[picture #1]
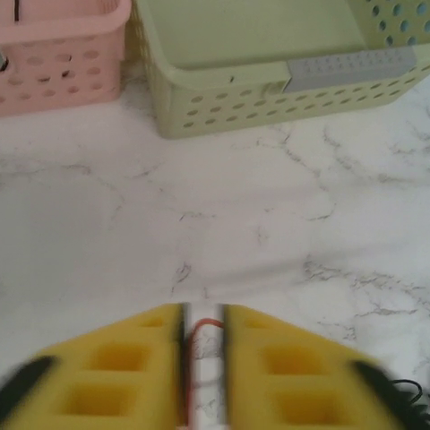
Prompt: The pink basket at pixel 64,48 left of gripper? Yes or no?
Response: yes

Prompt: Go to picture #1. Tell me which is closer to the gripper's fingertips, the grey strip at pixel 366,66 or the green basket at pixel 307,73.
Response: the green basket

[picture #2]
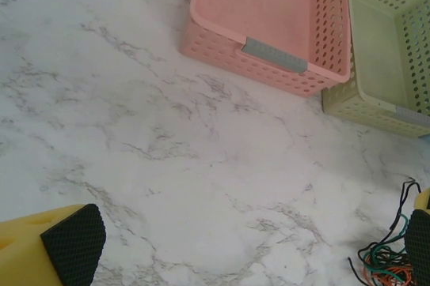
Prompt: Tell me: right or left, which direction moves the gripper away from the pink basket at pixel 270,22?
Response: left

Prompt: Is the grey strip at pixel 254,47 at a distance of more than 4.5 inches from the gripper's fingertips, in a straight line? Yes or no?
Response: yes

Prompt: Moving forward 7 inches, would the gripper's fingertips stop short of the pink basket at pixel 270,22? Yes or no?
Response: yes

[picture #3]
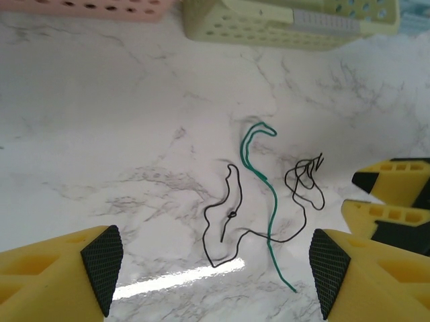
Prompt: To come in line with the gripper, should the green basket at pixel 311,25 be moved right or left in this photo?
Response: left

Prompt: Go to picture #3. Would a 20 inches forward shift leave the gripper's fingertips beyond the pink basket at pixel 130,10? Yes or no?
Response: yes

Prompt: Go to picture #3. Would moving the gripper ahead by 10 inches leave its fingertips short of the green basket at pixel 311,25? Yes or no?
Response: no

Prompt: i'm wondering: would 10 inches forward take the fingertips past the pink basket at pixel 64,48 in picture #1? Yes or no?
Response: yes

